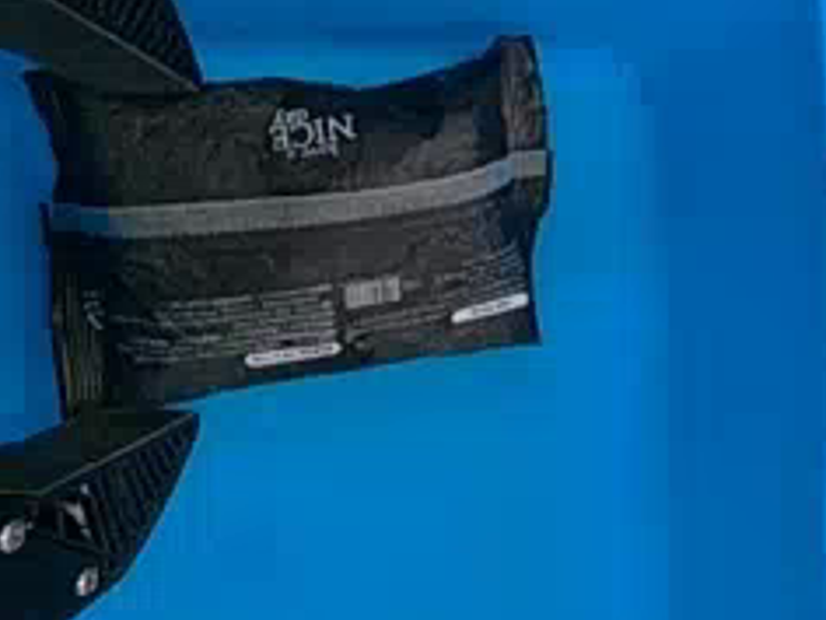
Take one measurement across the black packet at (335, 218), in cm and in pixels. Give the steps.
True size ~ 13.0 cm
Edge pixels: (57, 243), (545, 201)
Size in pixels = sqrt((545 - 57)**2 + (243 - 201)**2) = 490 px
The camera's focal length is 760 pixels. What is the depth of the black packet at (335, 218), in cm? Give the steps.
Distance = focal length * true size / size in pixels = 760 * 13.0 / 490 = 20.2 cm
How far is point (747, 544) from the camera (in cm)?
22.7
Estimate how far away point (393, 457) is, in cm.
22.9
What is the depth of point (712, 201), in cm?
23.5
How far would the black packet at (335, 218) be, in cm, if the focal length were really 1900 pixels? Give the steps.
Distance = focal length * true size / size in pixels = 1900 * 13.0 / 490 = 50.4 cm
